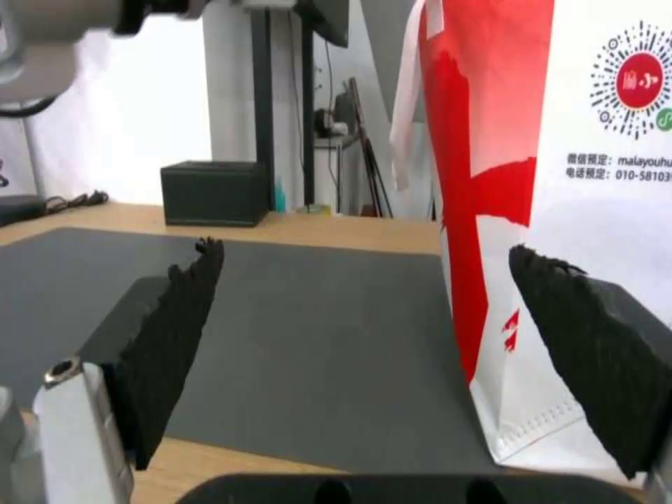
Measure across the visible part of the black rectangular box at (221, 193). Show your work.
Physical size ≈ 22.7 cm
Edge pixels: (163, 193), (268, 194)
Size in pixels = √((268 − 163)² + (194 − 193)²) = 105 px
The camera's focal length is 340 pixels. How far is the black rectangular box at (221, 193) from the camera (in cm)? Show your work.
Distance = focal length × physical size / size in pixels = 340 × 22.7 / 105 = 73.5 cm
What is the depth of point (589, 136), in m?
0.195
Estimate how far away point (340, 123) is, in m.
2.385
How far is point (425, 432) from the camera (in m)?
0.289
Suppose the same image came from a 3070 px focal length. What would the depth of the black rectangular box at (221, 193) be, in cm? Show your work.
Distance = focal length × physical size / size in pixels = 3070 × 22.7 / 105 = 663.7 cm
